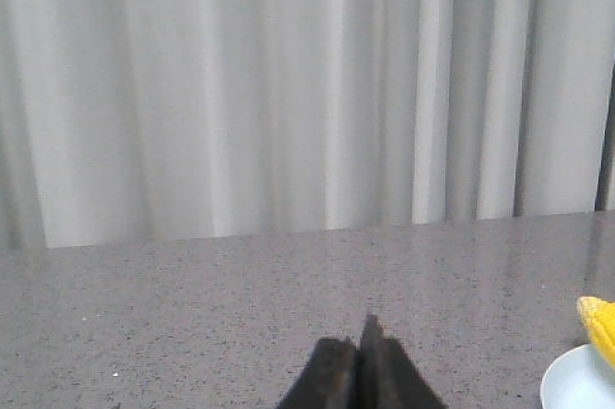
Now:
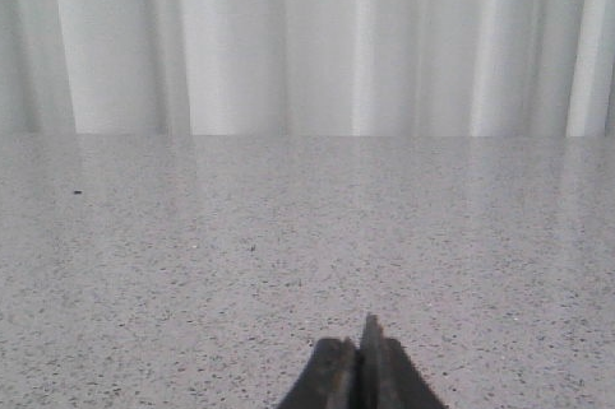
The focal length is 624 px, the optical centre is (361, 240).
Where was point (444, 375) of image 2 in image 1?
out of view
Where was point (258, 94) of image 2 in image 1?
[118, 206]
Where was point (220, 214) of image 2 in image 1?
[85, 363]
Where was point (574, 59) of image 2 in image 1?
[413, 160]
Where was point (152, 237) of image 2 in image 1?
[16, 403]
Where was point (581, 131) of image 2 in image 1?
[425, 221]
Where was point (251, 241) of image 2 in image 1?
[119, 397]
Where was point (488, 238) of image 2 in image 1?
hidden
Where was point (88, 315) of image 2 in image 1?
out of view
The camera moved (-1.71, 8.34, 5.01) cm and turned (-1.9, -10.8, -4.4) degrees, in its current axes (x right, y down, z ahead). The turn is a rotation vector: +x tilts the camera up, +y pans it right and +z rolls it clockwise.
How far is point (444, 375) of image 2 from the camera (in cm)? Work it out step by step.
In image 1: out of view, so can't triangulate
Estimated depth ≈ 27.1 cm
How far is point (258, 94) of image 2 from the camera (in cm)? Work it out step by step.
In image 1: (118, 206)
Lens distortion: small
Without the rotation = (118, 206) rotated by (1.9, 10.8, 4.4) degrees = (249, 174)
Parallax in y = 174 - 94 = 80 px
Pixels from centre = 174 - 240 = -66 px
Depth = (focal length * move down - pixels from centre * move ahead) / parallax = (624 * 8.34 - (-66) * 5.01) / 80 = (5204.16 - (-330.66)) / 80 = 5534.82 / 80 = 69.2 cm
